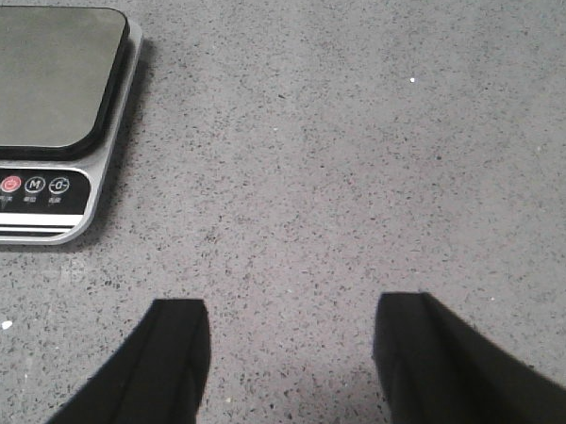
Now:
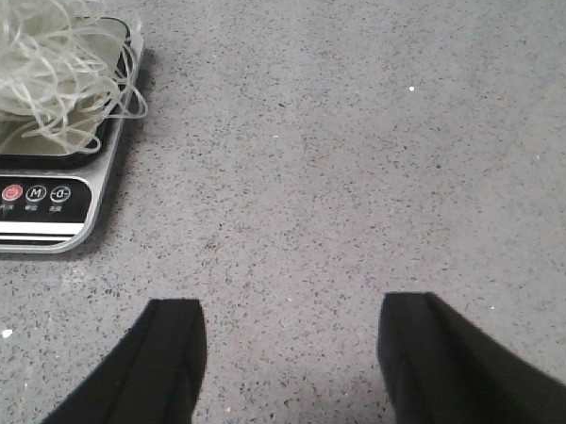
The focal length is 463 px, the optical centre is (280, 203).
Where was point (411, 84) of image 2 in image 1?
[412, 75]
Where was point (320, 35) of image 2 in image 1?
[320, 26]
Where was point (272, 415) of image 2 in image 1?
[272, 405]
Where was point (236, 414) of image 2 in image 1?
[236, 404]
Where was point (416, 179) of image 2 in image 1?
[417, 170]
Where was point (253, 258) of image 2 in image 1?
[253, 250]
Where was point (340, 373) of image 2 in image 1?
[339, 364]
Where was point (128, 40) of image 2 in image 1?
[127, 30]
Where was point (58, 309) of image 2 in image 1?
[58, 300]
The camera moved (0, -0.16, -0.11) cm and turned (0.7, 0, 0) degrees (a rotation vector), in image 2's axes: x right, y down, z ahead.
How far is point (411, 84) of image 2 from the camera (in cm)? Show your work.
In image 1: (412, 75)
Lens distortion: small
Without the rotation = (412, 75) rotated by (-0.7, 0, 0) degrees = (412, 81)
Disparity in y = 81 − 84 = -3 px, too small to triangulate
Depth by eye ≈ 38.3 cm
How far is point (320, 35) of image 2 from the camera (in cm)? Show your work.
In image 1: (320, 26)
Lens distortion: small
Without the rotation = (320, 26) rotated by (-0.7, 0, 0) degrees = (320, 32)
Disparity in y = 32 − 35 = -3 px, too small to triangulate
Depth by eye ≈ 41.9 cm
